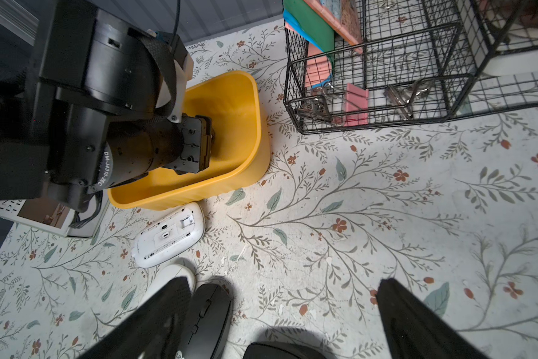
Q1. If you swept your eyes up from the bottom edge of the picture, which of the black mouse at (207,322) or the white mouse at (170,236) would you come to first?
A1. the black mouse

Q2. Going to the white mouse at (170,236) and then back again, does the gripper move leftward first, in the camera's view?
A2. yes

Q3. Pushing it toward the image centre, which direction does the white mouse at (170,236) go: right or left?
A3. right

